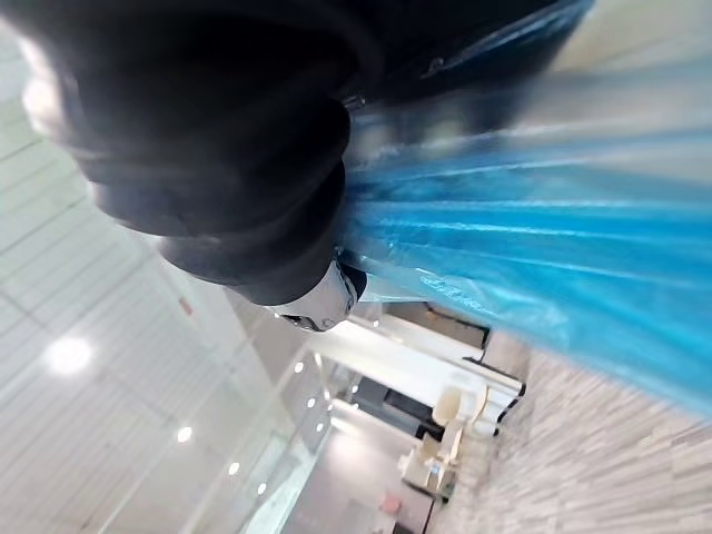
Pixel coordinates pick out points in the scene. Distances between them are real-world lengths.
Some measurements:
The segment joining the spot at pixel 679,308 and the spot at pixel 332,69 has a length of 159 millimeters.
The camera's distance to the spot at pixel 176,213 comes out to 141 millimeters.
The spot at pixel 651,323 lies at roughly 131 millimeters from the camera.
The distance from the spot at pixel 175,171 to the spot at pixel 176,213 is 21 millimeters.
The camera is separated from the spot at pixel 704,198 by 110 millimeters.
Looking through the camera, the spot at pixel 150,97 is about 129 millimeters away.
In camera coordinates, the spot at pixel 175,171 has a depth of 126 millimeters.
